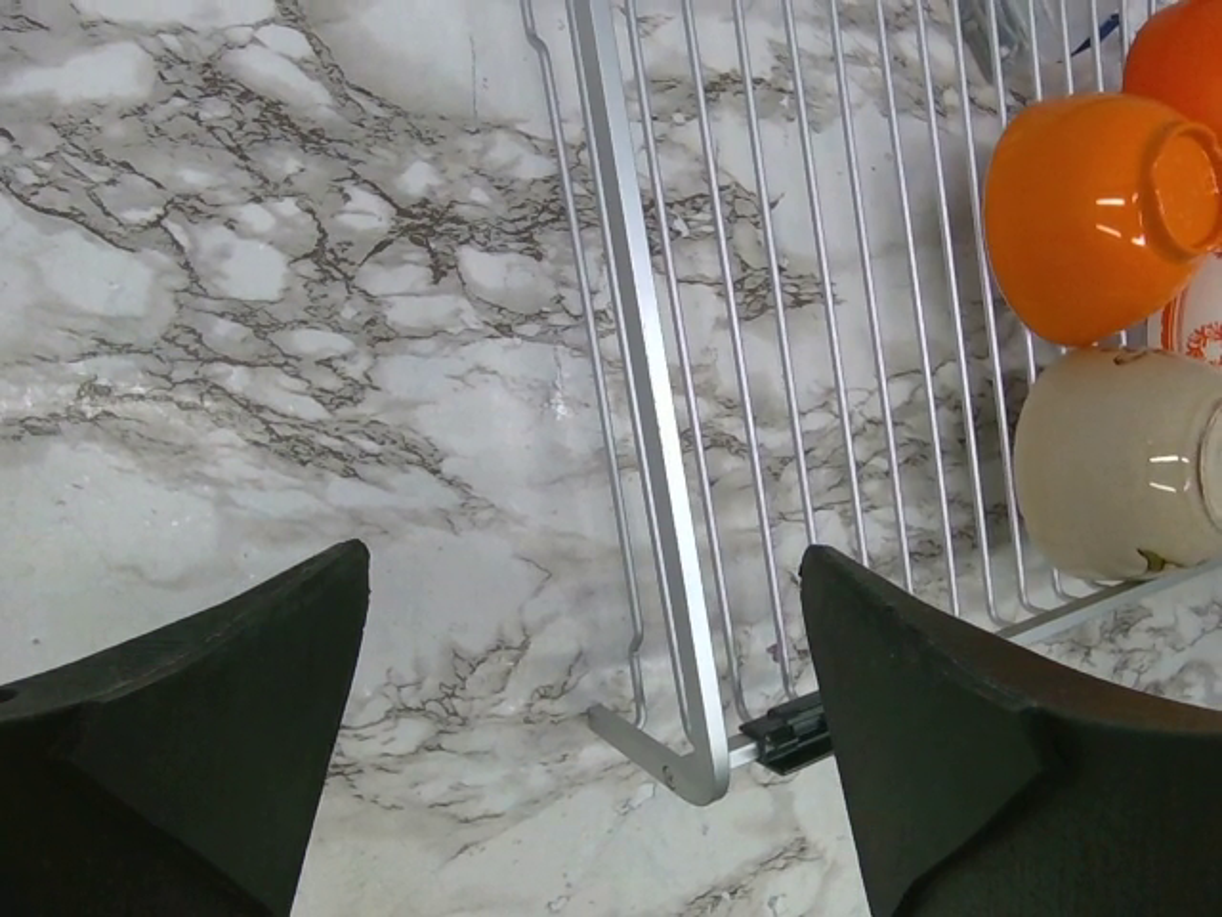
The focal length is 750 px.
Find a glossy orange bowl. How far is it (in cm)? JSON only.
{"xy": [1104, 182], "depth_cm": 30.7}
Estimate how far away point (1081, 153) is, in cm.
31.2
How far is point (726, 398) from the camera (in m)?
0.335
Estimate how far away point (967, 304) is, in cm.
39.8
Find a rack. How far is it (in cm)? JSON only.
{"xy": [812, 363], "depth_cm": 35.6}
